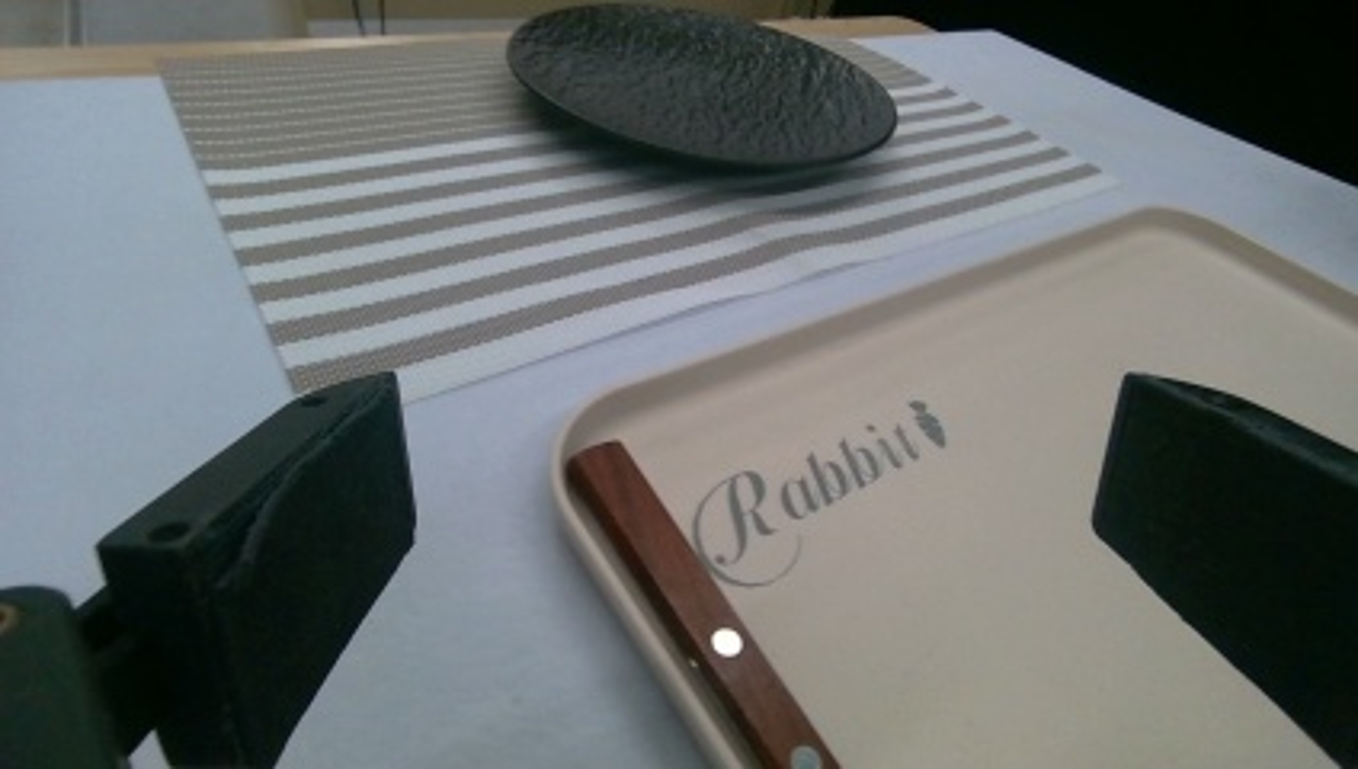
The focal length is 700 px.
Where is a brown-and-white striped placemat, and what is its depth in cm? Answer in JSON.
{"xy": [459, 238], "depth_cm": 26.6}
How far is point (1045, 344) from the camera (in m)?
0.271
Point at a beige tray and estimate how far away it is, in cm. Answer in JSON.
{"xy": [975, 645], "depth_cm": 17.2}
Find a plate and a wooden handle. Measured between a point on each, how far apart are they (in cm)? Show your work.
Plate: at (696, 84), depth ≈ 39.4 cm
Wooden handle: at (699, 620), depth ≈ 15.3 cm
Gap in the image plane ≈ 22.2 cm
Depth gap = 39.4 - 15.3 = 24.1 cm
Distance = √(gap in the image plane² + depth gap²) = √(22.2² + 24.1²) = 32.8 cm
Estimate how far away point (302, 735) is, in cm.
13.7
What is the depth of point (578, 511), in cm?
17.5
